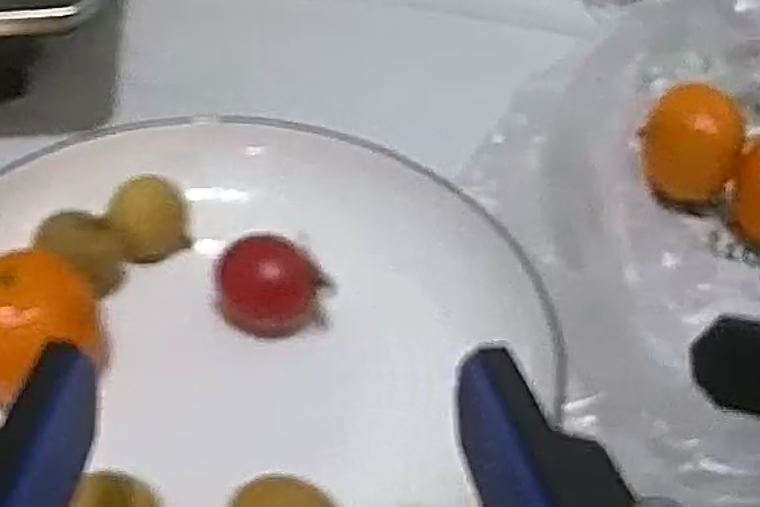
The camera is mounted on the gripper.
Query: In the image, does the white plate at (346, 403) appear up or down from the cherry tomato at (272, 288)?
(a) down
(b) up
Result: a
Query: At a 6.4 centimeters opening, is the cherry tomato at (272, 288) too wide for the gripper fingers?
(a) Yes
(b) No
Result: b
